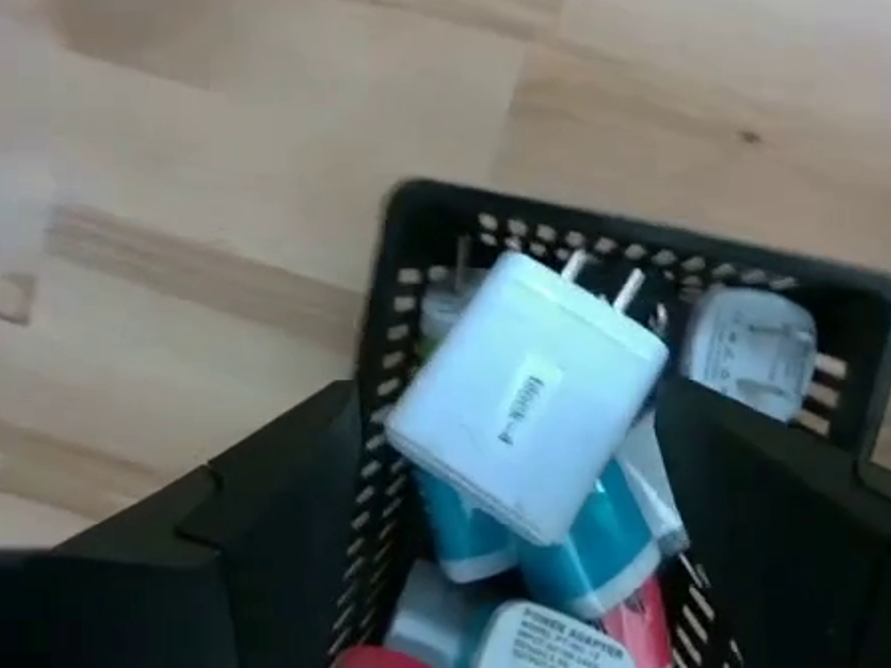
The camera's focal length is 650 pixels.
- Give the straight-line distance between the white plug-in charger block at (x=516, y=409) and the tool tip. Reply in plain English.
- Straight-line range from the fingertips to the white plug-in charger block at (x=516, y=409): 22 mm.
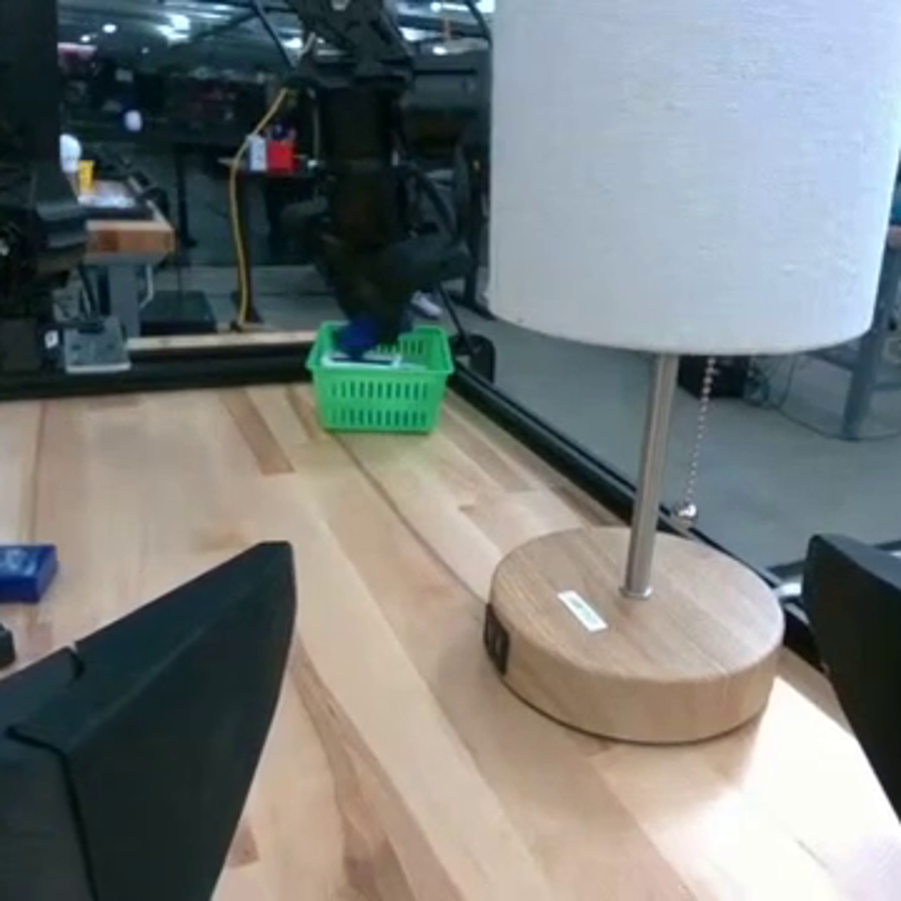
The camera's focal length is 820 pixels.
- Give the straight-line distance between the blue box at (x=6, y=571) and the tool tip. Reply in plain English.
- Straight-line range from the fingertips to the blue box at (x=6, y=571): 385 mm.
